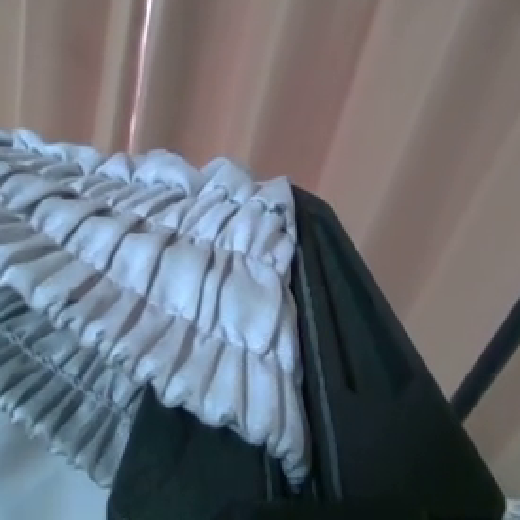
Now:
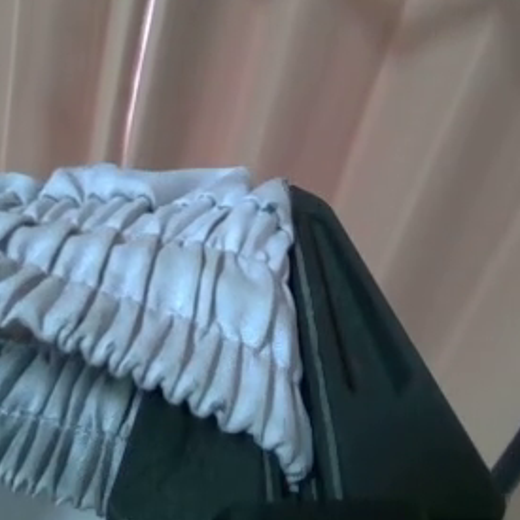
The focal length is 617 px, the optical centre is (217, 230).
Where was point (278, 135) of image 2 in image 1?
[288, 52]
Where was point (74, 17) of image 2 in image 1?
out of view
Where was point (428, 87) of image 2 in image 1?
[432, 0]
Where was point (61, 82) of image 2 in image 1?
[74, 8]
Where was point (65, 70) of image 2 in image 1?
out of view
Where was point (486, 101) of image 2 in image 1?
[489, 11]
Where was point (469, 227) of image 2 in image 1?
[471, 136]
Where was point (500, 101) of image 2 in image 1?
[501, 10]
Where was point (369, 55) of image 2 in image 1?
out of view
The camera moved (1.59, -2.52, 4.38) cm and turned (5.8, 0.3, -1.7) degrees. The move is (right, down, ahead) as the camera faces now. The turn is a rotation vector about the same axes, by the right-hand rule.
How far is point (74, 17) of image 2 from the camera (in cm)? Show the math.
In image 1: out of view, so can't triangulate
Depth ≈ 76.1 cm
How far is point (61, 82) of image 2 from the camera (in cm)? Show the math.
In image 1: (74, 8)
Lens distortion: small
Without the rotation = (74, 8) rotated by (-5.8, -0.3, 1.7) degrees = (81, 72)
Disparity in x = 81 - 61 = 20 px
Pixels from centre = 81 - 217 = -136 px
Depth = (focal length · move right - pixels from centre · move ahead) / disparity = (617 · 1.59 - (-136) · 4.38) / 20 = (981.03 - (-595.68)) / 20 = 1576.71 / 20 = 78.8 cm
